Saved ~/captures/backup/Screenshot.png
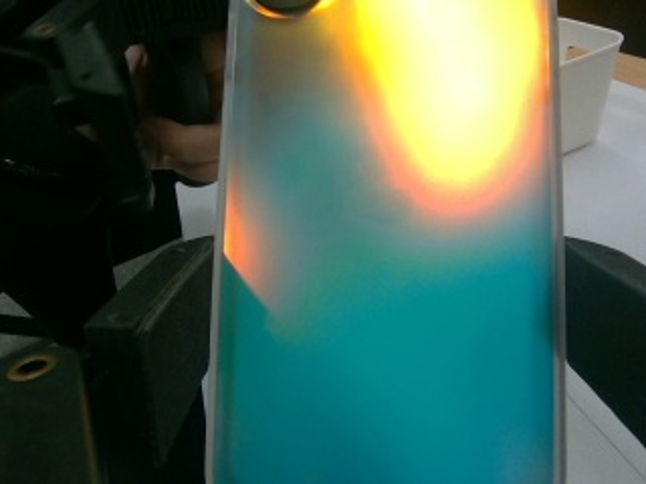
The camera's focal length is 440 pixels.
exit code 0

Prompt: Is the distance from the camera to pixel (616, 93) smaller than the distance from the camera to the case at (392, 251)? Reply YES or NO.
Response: NO.

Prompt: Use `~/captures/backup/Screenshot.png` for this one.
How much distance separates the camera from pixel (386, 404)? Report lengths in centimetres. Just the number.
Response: 7.6

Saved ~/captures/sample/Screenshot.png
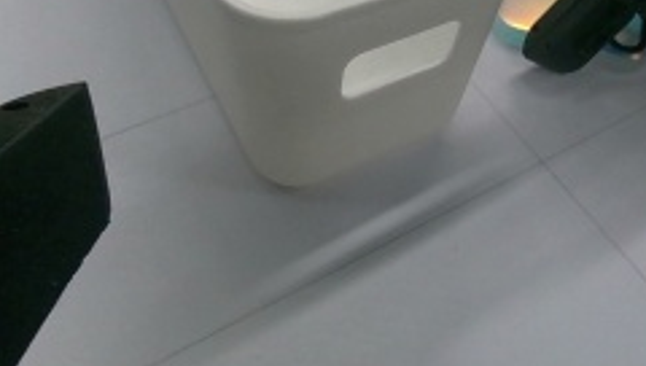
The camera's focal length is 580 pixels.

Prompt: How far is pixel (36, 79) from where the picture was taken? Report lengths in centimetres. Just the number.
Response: 24.8

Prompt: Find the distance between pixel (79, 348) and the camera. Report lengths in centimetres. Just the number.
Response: 18.9

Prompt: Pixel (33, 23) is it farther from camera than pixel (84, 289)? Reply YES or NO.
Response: YES.

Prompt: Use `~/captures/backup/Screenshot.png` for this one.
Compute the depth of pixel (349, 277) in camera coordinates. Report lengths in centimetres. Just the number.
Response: 7.8

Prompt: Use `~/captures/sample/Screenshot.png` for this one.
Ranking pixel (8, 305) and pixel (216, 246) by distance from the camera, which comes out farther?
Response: pixel (216, 246)

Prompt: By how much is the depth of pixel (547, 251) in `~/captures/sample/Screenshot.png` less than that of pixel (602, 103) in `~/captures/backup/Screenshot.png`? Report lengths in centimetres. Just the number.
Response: 16.2

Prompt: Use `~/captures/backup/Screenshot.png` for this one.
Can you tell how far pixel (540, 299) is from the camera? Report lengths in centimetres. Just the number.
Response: 7.5

